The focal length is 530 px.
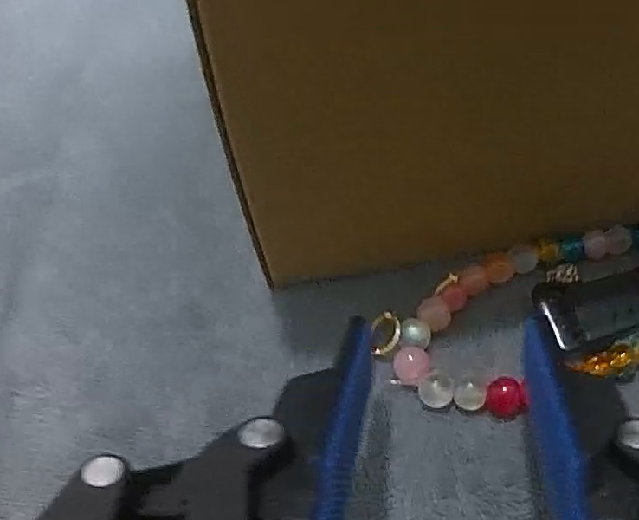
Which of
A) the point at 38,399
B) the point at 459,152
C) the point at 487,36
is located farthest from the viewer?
the point at 38,399

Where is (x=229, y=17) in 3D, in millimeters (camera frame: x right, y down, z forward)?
(-20, -47, 98)

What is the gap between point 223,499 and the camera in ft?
0.243

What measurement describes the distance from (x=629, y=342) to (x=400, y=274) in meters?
0.077

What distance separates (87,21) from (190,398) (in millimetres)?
323

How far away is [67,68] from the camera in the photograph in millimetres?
306

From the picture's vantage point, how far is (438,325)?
0.518 ft

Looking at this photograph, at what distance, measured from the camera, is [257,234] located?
15.6 cm

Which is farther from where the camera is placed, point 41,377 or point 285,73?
point 41,377

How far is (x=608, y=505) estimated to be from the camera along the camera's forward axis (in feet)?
0.220

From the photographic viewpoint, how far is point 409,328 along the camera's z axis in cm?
15.8

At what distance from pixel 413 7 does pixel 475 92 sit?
0.095ft

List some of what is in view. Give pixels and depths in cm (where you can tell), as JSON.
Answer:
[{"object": "open cardboard box", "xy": [528, 92], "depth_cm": 11.7}, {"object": "grey bed", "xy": [9, 161], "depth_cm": 24.7}, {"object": "bead necklace", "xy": [442, 369]}]

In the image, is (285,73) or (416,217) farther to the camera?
(416,217)

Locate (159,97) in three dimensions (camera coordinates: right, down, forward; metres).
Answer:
(-0.087, -0.082, 0.265)

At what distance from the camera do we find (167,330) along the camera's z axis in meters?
0.173

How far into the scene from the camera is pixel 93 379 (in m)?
0.163

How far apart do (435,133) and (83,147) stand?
0.192 meters
